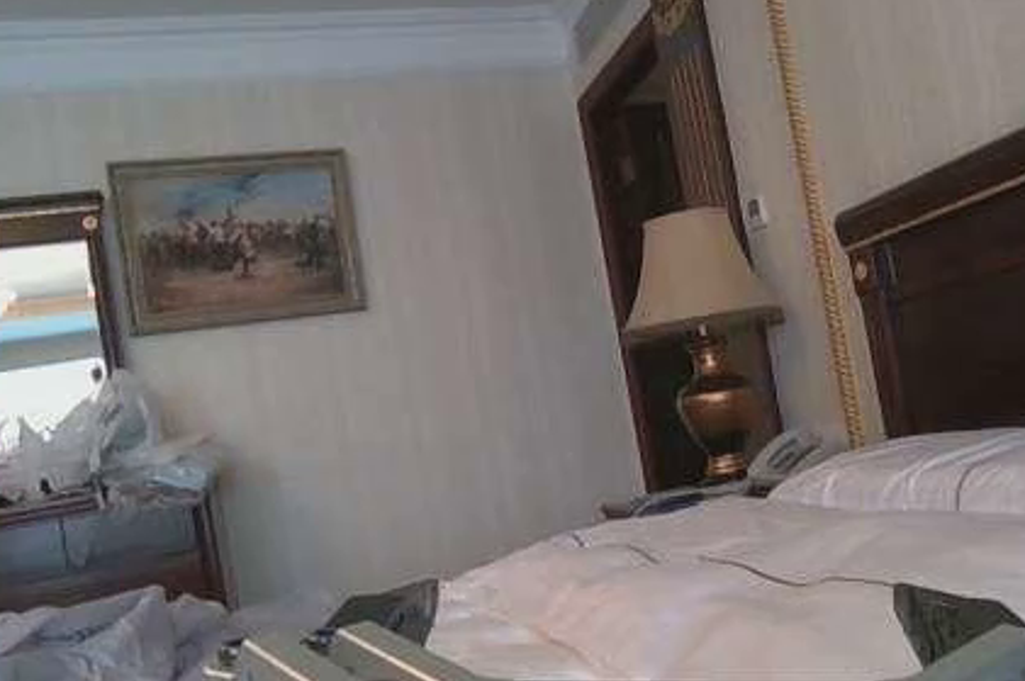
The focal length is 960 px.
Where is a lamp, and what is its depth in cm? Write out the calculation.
Position in the image: (697, 290)
Opposite edges: (646, 222), (754, 418)
Span in the image = sqrt((754 - 646)^2 + (418 - 222)^2) = 224 px
Real span: about 60.0 cm
Distance from the camera = focal length * real span / span in the image = 960 * 60.0 / 224 = 257.1 cm
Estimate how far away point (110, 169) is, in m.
3.32
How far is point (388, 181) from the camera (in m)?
3.64
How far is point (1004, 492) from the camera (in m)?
1.28
